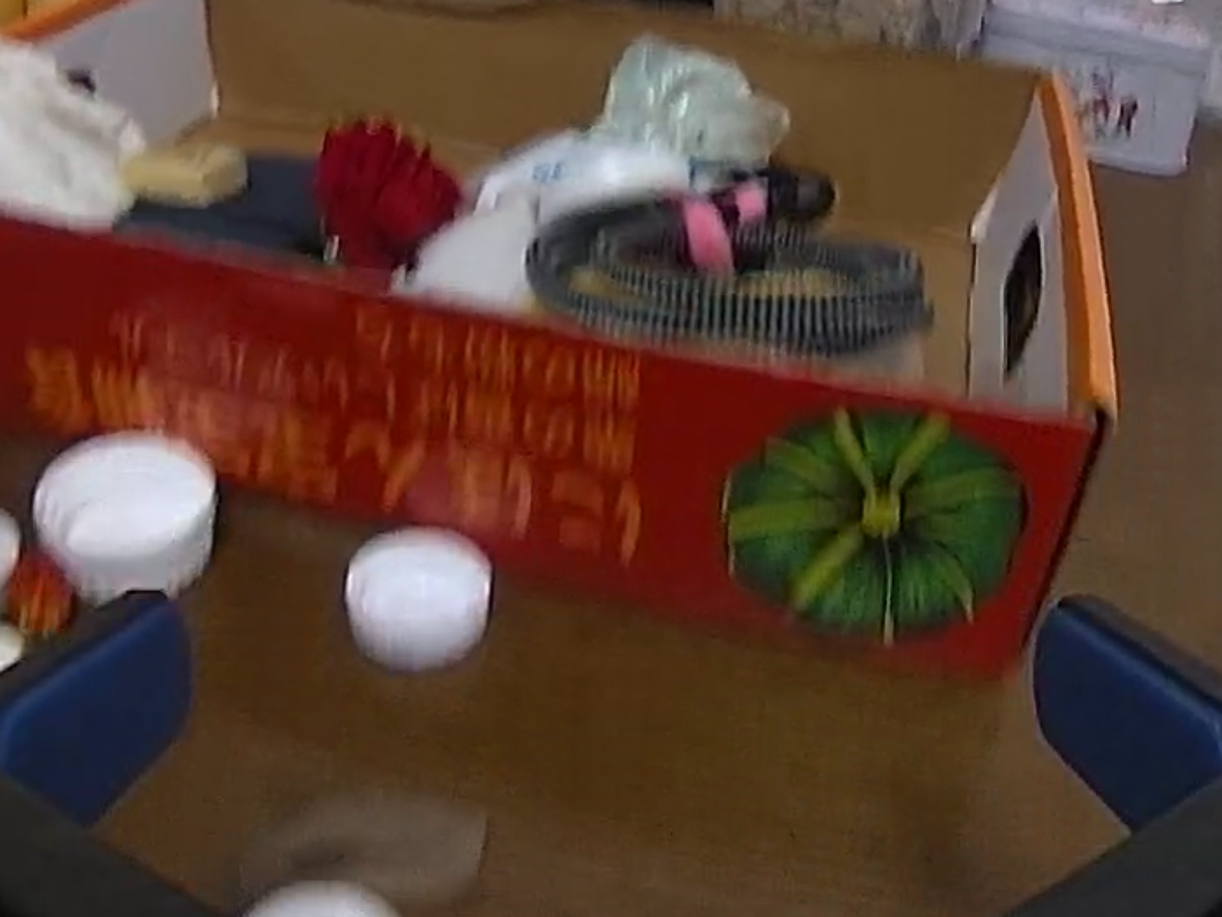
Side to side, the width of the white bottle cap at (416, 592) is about 3 centimetres.
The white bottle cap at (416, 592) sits 27 centimetres from the camera.
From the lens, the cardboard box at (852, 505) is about 25 centimetres away.
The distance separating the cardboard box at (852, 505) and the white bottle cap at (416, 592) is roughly 9 centimetres.
